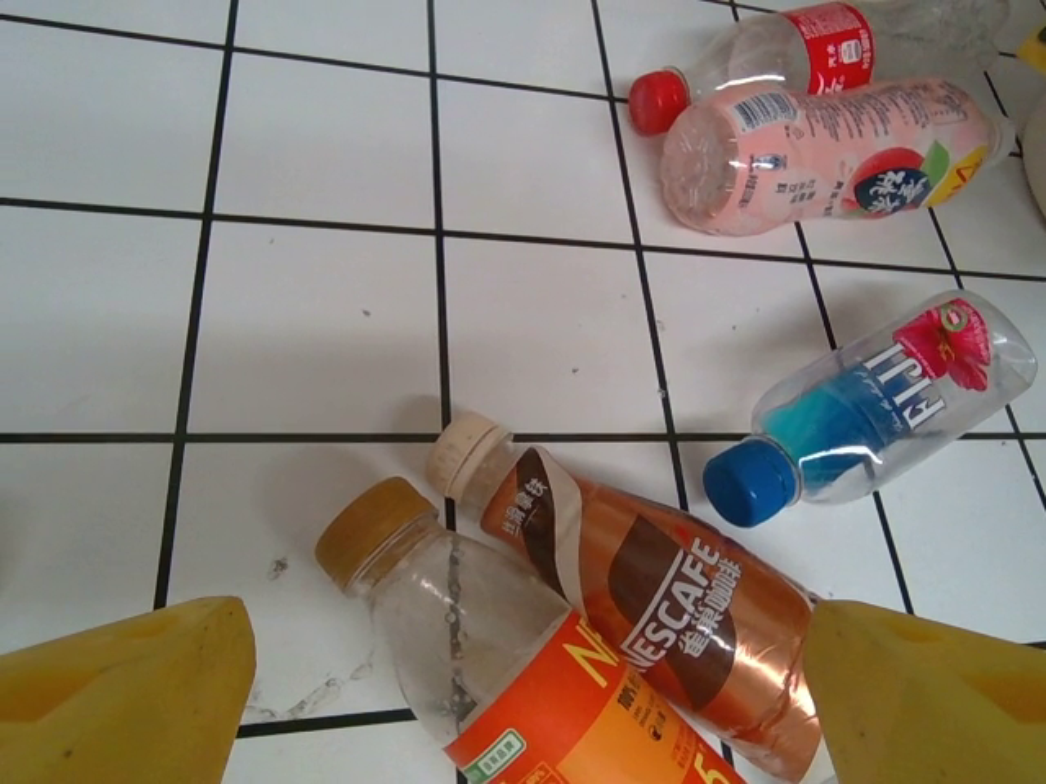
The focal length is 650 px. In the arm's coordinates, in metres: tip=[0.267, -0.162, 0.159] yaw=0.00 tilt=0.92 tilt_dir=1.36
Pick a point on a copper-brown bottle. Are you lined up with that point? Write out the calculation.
Copper-brown bottle: at (662, 608)
Spot straight below the gripper: (429, 661)
Offset right in the image ≈ 0.070 m
Offset up in the image ≈ 0.016 m
Image right, in the arm's axes = (cos(yaw), sin(yaw)) = (cos(0.00), sin(0.00)) = (1.000, 0.000)
Image up, in the arm's axes = (-sin(yaw), cos(yaw)) = (0.000, 1.000)
Move = offset right * image right + offset up * image up = 0.070 * (1.000, 0.000) + 0.016 * (0.000, 1.000) = (0.070, 0.016) m
New position = tip + move = (0.267, -0.162) + (0.070, 0.016) = (0.337, -0.146) m
Distance to move = sqrt(0.070^2 + 0.016^2) = 0.072 m
Lined up (within 0.02 m)? 0.072 >= 0.02, so no
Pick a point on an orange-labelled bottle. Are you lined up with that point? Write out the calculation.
Orange-labelled bottle: at (491, 670)
Spot straight below the gripper: (429, 661)
Offset right in the image ≈ 0.016 m
Offset up in the image ≈ -0.002 m
Image right, in the arm's axes = (cos(yaw), sin(yaw)) = (cos(0.00), sin(0.00)) = (1.000, 0.000)
Image up, in the arm's axes = (-sin(yaw), cos(yaw)) = (0.000, 1.000)
Move = offset right * image right + offset up * image up = 0.016 * (1.000, 0.000) + (-0.002) * (0.000, 1.000) = (0.016, -0.002) m
New position = tip + move = (0.267, -0.162) + (0.016, -0.002) = (0.283, -0.164) m
Distance to move = sqrt(0.016^2 + (-0.002)^2) = 0.016 m
Lined up (within 0.02 m)? 0.016 < 0.02, so yes
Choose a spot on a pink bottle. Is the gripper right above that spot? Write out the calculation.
Pink bottle: at (834, 155)
Spot straight below the gripper: (429, 661)
Offset right in the image ≈ 0.174 m
Offset up in the image ≈ 0.221 m
Image right, in the arm's axes = (cos(yaw), sin(yaw)) = (cos(0.00), sin(0.00)) = (1.000, 0.000)
Image up, in the arm's axes = (-sin(yaw), cos(yaw)) = (0.000, 1.000)
Move = offset right * image right + offset up * image up = 0.174 * (1.000, 0.000) + 0.221 * (0.000, 1.000) = (0.174, 0.221) m
New position = tip + move = (0.267, -0.162) + (0.174, 0.221) = (0.441, 0.059) m
Distance to move = sqrt(0.174^2 + 0.221^2) = 0.281 m
Lined up (within 0.02 m)? 0.281 >= 0.02, so no
